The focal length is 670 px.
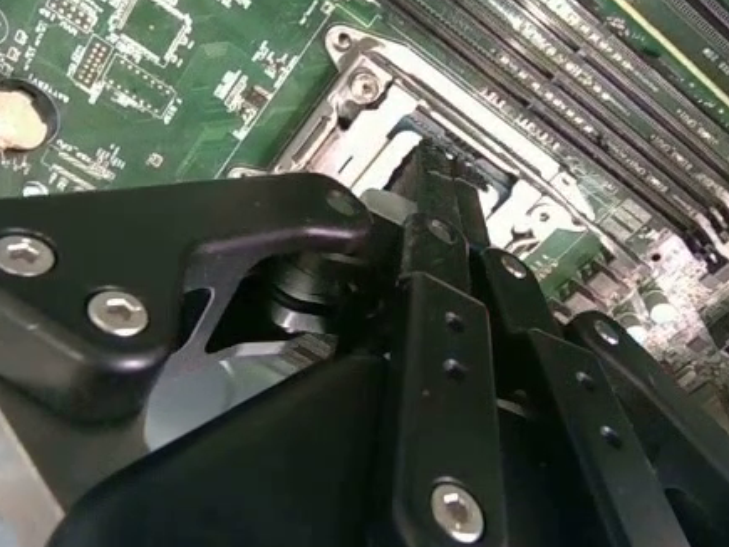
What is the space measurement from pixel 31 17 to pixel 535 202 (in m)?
0.158

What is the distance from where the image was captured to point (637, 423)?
0.104m

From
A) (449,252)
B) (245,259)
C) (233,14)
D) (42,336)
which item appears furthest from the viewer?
(233,14)

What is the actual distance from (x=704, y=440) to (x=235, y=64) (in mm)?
154

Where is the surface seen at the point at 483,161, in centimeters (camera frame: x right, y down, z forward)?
(3.6, -3.4, 20.0)

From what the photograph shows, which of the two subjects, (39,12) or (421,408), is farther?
(39,12)

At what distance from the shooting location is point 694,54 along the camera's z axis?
179 mm

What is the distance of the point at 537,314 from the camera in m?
0.113

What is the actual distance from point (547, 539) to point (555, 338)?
0.112 ft

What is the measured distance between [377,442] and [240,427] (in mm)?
15

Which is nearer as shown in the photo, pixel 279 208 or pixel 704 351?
pixel 279 208

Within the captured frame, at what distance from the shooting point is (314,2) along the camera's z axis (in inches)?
7.06

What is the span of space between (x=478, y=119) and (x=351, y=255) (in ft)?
0.329

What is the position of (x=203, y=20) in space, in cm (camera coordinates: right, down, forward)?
(-4.5, -7.1, 18.4)

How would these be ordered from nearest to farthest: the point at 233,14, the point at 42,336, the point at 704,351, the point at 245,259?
the point at 42,336 < the point at 245,259 < the point at 233,14 < the point at 704,351

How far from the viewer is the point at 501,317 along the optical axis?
10.7 centimetres

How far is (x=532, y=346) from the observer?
0.318 ft

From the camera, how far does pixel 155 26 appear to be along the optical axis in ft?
0.611

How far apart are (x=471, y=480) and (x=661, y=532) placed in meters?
0.022

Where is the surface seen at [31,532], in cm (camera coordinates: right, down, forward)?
(-3.3, 2.6, 6.8)

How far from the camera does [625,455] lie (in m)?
0.081

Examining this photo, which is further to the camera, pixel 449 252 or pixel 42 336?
pixel 449 252

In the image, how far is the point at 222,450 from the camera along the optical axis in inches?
2.66
